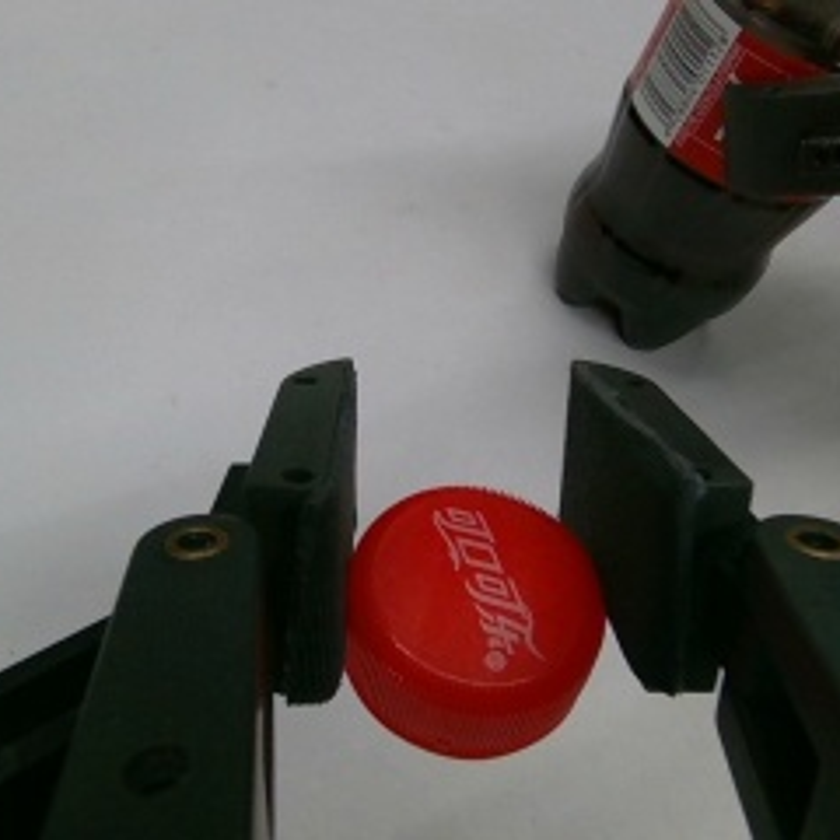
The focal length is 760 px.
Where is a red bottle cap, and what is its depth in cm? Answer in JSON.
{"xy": [474, 621], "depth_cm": 8.8}
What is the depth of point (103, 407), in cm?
18.7
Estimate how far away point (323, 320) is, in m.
0.217
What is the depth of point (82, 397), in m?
0.187
